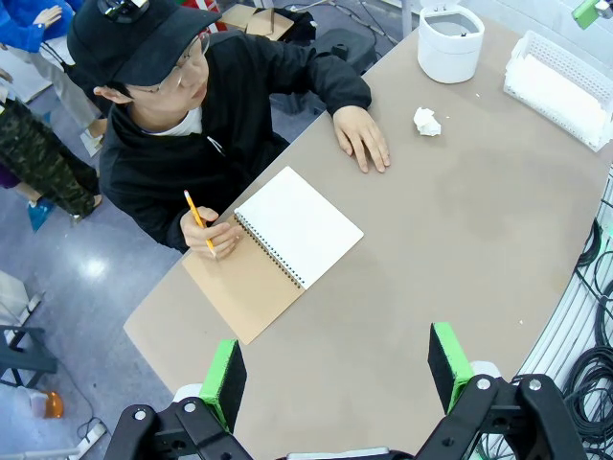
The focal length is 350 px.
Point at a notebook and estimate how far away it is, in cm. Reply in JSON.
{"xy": [297, 235], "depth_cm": 61.4}
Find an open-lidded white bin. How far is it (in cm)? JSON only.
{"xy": [437, 57], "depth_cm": 62.9}
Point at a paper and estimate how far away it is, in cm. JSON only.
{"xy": [428, 126], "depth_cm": 63.4}
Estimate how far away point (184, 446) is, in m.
0.09
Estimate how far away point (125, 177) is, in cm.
58.4
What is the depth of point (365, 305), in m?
0.55
